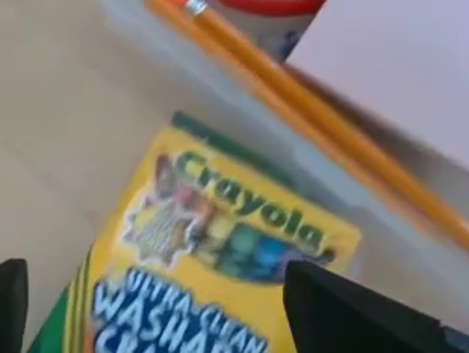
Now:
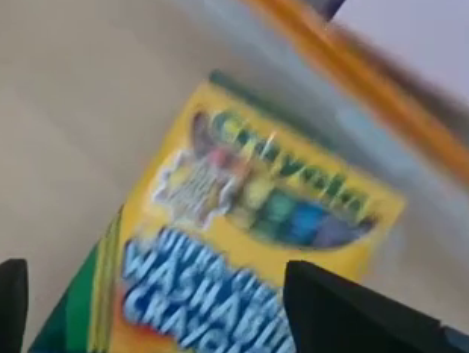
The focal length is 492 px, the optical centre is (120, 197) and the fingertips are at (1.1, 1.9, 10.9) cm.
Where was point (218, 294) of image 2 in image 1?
[186, 331]
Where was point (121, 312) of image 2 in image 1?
out of view
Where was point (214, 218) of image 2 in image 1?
[179, 257]
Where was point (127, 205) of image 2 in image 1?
[95, 247]
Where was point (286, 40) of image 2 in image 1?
[244, 81]
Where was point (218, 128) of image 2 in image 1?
[181, 169]
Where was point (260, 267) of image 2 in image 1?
[227, 302]
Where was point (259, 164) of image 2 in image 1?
[221, 203]
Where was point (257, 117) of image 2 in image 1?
[218, 157]
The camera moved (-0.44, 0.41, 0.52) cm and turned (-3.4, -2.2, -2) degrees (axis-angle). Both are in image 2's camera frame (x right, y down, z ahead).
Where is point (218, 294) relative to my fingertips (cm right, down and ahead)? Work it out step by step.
In image 1: (186, 331)
Lens distortion: small
Corrected for the turn = (186, 331) rotated by (3.4, 2.2, 2) degrees = (200, 303)
Disparity in x = 200 - 218 = -18 px
Pixels from centre = 200 - 120 = 80 px
Depth = (focal length × move right - pixels from centre × move ahead) / disparity = (492 × (-0.44) - 80 × 0.52) / (-18) = (-216.48 - 41.6) / (-18) = -258.08 / (-18) = 14.3 cm
Right of the camera = (x - centre x) × depth / focal length = (218 - 120) × 14.3 / 492 = 2.8 cm
Down from the camera = (y - centre y) × depth / focal length = (294 - 197) × 14.3 / 492 = 2.8 cm
From the fingertips = (right, down, depth) - fingertips = (2.8, 2.8, 14.3) - (1.1, 1.9, 10.9) = (1.7, 0.9, 3.4) cm
If I closed now, would that point be between the fingertips? no
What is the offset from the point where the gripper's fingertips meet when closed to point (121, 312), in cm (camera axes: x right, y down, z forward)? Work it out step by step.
In image 1: out of view, so can't triangulate
Depth by eye ≈ 14.4 cm
Right of the camera = (x - centre x) × depth / focal length = (121 - 120) × 14.4 / 492 = 0.0 cm
Down from the camera = (y - centre y) × depth / focal length = (312 - 197) × 14.4 / 492 = 3.4 cm
From the fingertips = (right, down, depth) - fingertips = (0.0, 3.4, 14.4) - (1.1, 1.9, 10.9) = (-1.1, 1.5, 3.5) cm
If I closed now, would that point be between the fingertips? no
